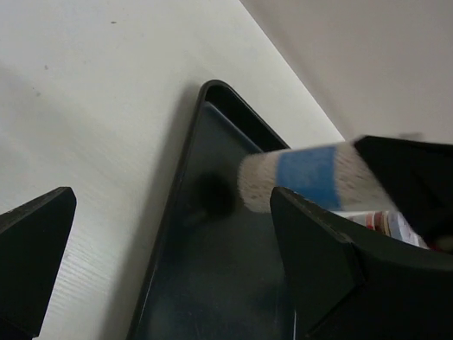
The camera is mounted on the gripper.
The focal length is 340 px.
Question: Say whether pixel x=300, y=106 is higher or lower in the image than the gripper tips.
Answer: Pixel x=300, y=106 is higher in the image.

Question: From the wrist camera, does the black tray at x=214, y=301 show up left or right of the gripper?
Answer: Pretty sure it's right.

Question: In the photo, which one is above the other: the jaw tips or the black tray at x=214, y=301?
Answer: The jaw tips appear above the black tray at x=214, y=301 in the photo.

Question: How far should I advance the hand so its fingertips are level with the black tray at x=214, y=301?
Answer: About 0.8cm along the axis.

